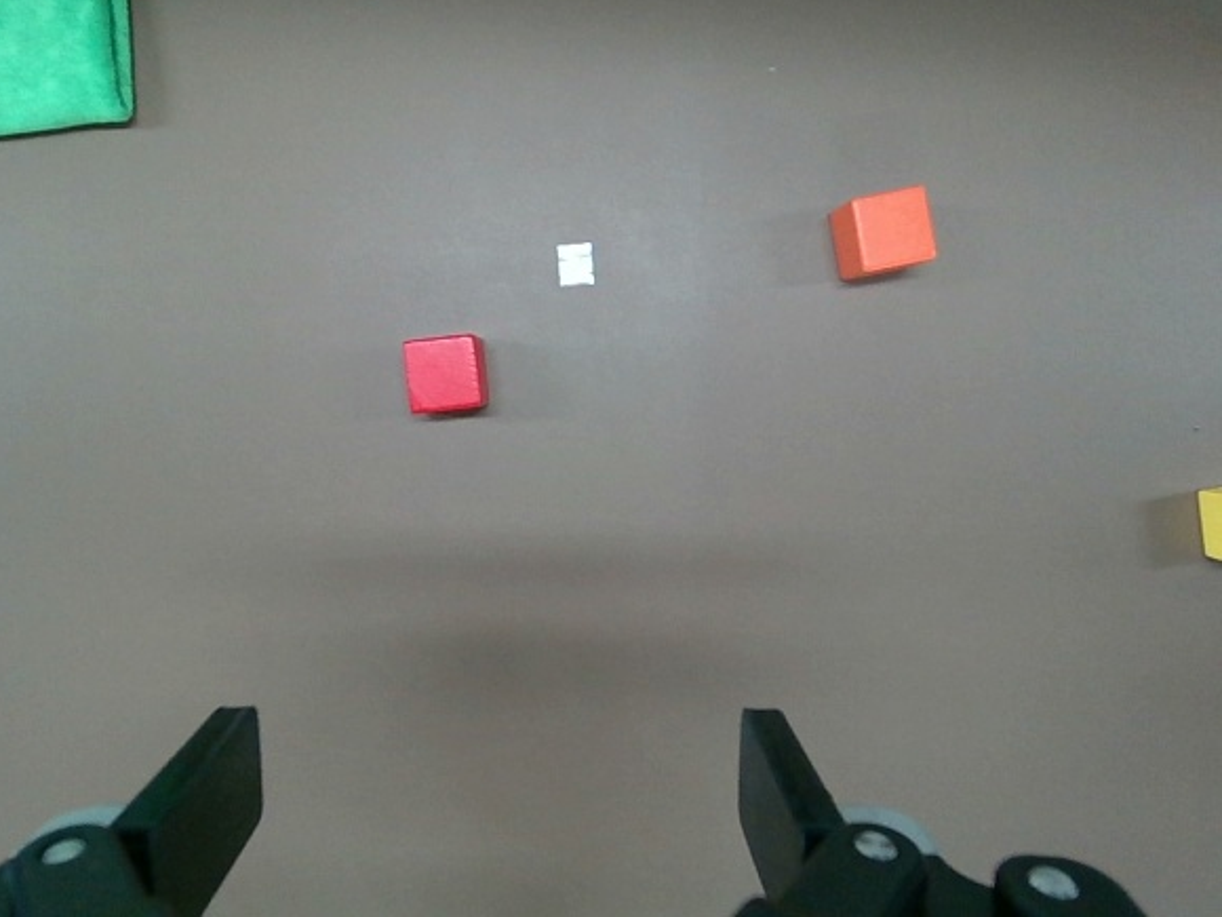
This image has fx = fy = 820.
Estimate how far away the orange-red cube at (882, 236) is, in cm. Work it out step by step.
Actual size ≈ 5.1 cm
Edges: (874, 195), (890, 272)
Apparent size = sqrt((890 - 874)^2 + (272 - 195)^2) = 79 px
Distance from the camera = focal length * actual size / apparent size = 820 * 5.1 / 79 = 52.9 cm
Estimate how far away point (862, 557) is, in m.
0.594
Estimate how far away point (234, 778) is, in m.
0.138
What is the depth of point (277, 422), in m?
0.598
